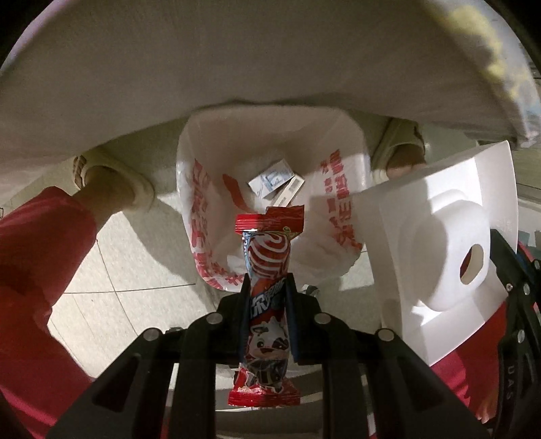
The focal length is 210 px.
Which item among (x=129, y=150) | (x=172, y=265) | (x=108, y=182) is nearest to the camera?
(x=108, y=182)

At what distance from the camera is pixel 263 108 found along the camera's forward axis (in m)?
0.197

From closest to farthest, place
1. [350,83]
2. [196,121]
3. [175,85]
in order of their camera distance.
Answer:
[175,85] → [350,83] → [196,121]

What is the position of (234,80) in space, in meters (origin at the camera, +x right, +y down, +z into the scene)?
(-0.025, -0.107, 0.122)

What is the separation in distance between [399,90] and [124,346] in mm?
879

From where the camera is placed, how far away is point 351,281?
1.798ft

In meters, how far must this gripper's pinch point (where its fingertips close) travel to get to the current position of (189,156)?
0.164

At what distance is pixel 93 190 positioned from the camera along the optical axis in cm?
25.2

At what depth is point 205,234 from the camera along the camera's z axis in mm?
258

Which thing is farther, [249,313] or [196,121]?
[196,121]

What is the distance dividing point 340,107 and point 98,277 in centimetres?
66.6

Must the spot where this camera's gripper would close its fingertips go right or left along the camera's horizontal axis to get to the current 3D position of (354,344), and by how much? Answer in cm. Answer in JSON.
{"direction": "right", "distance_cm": 3.1}

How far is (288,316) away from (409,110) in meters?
0.279

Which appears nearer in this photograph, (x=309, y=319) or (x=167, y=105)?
(x=309, y=319)

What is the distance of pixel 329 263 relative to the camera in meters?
0.271

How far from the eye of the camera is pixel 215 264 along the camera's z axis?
265 mm

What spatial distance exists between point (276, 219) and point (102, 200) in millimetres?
320

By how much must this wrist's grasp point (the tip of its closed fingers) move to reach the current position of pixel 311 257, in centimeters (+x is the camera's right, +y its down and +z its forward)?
(6.0, 0.7, 15.1)

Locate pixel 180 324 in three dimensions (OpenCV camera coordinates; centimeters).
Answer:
(-24.4, 26.9, 49.2)

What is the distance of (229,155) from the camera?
33.4cm

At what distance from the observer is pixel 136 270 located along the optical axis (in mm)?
437

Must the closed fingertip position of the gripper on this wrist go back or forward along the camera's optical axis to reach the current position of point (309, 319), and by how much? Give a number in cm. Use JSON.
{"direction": "back", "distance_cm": 5.0}

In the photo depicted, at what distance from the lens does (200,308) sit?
1.601 ft

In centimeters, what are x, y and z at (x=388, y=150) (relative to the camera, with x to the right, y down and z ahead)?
(29.9, -19.3, 43.2)

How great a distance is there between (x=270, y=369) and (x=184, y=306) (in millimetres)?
473

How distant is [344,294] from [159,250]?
0.512 metres

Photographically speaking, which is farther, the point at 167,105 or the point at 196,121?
the point at 196,121
